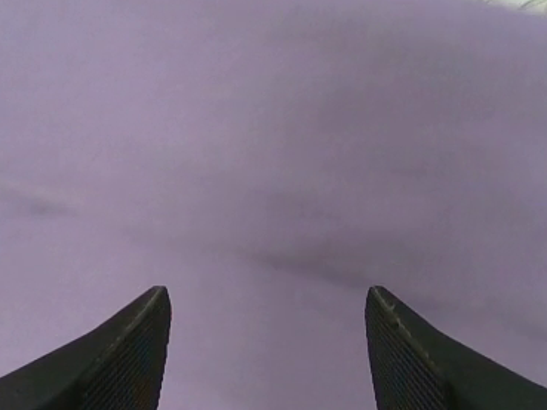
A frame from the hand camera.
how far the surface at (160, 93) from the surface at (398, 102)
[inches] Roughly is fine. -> They're about 3 in apart.
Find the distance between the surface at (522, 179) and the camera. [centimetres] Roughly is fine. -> That's 19 cm.
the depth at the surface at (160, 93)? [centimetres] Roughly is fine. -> Around 22 cm.
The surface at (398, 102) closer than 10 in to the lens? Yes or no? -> Yes
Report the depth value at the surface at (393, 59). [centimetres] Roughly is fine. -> It's about 20 cm away.
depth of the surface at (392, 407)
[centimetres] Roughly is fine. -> It's roughly 12 cm from the lens.
